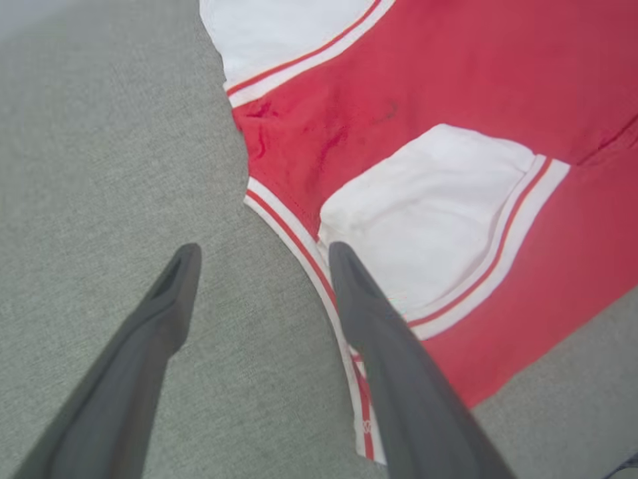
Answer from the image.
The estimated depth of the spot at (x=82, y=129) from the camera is 20.9 centimetres.
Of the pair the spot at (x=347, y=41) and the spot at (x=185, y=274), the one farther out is the spot at (x=347, y=41).
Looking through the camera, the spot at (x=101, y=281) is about 18.0 centimetres away.
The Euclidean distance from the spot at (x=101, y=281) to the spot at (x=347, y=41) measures 23.2 centimetres.
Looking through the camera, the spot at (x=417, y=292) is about 18.3 centimetres away.
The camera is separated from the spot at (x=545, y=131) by 22.3 centimetres.
